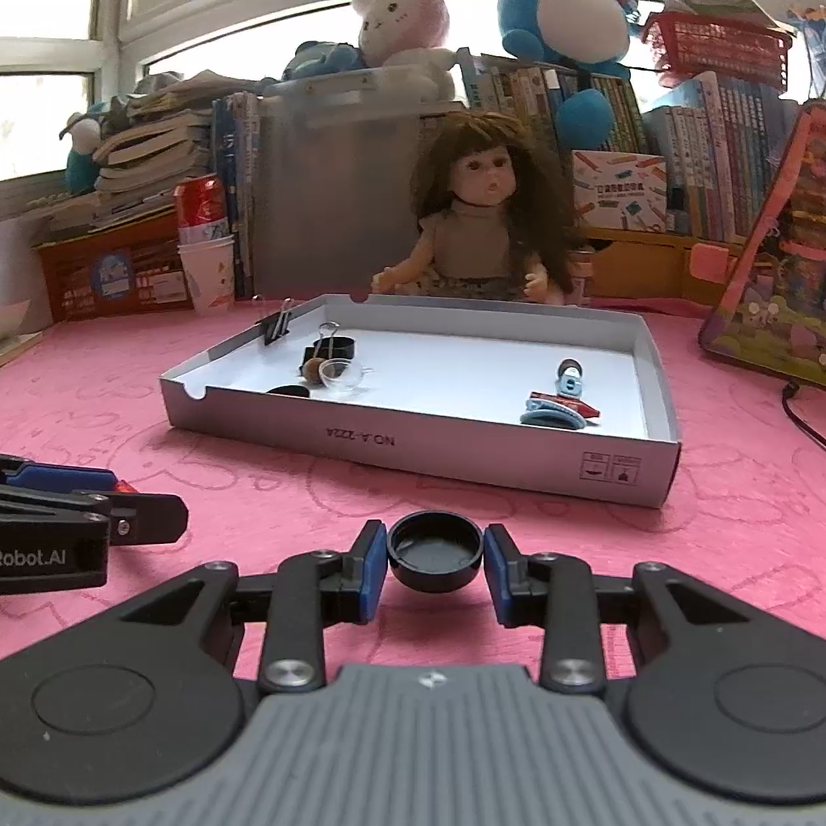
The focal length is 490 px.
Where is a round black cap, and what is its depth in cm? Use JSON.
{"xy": [435, 559], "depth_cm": 15.7}
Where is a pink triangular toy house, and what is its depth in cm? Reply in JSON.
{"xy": [812, 288], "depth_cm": 31.2}
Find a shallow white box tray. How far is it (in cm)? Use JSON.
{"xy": [420, 451], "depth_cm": 23.4}
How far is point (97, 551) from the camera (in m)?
0.105
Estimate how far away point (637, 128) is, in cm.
51.4
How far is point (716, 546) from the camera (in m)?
0.183
